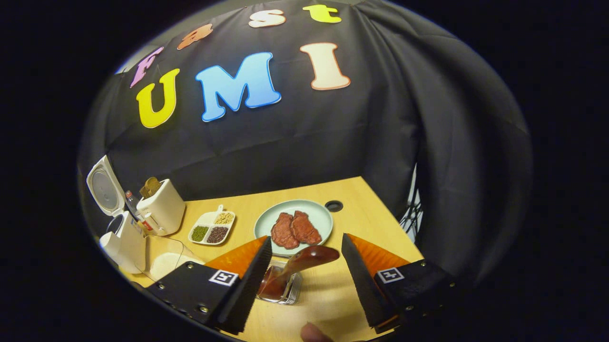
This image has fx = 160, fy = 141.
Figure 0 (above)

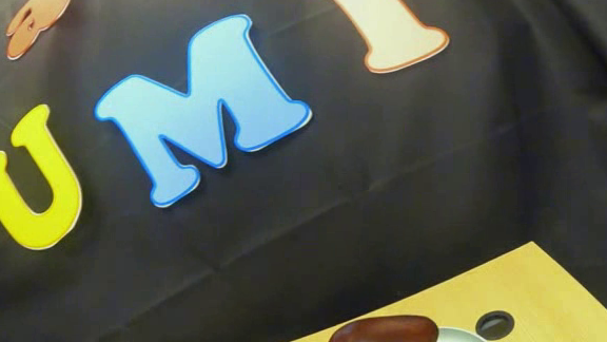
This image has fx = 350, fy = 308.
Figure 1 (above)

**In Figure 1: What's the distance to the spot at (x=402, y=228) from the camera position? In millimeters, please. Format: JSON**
{"result_mm": 645}

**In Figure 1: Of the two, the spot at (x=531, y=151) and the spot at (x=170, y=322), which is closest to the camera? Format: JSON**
{"result": "spot at (x=531, y=151)"}

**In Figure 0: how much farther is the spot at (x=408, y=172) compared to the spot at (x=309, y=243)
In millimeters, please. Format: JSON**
{"result_mm": 287}

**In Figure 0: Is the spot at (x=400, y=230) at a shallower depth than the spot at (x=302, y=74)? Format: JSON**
{"result": true}

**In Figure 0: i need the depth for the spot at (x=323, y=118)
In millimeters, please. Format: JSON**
{"result_mm": 620}

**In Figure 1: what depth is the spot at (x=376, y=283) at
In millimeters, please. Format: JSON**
{"result_mm": 674}

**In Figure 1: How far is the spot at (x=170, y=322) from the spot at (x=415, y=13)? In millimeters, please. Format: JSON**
{"result_mm": 920}

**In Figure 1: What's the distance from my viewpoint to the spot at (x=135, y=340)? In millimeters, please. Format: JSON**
{"result_mm": 690}

